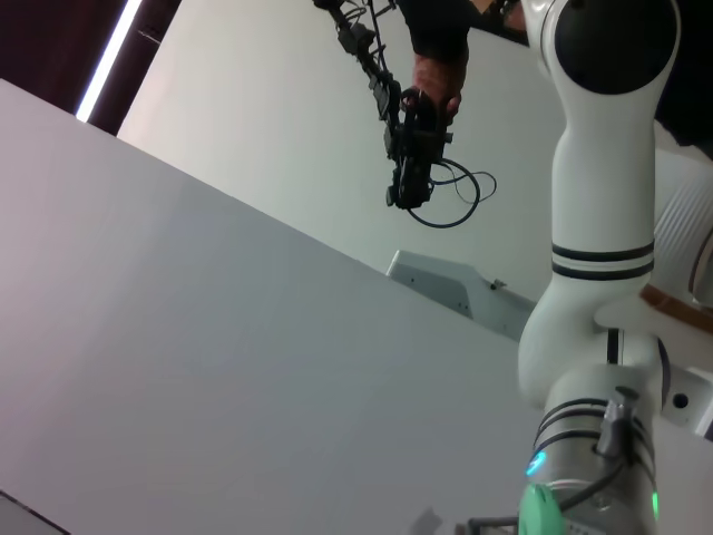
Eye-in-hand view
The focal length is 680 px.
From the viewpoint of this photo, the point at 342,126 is 2.86 meters away.
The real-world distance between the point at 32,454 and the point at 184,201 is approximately 0.32 meters.
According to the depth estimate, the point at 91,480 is 0.73 meters from the camera.
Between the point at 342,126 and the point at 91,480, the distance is 2.30 meters.
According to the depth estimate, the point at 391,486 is 0.69 meters from the camera.
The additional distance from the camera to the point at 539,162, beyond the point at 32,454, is 1.91 meters.
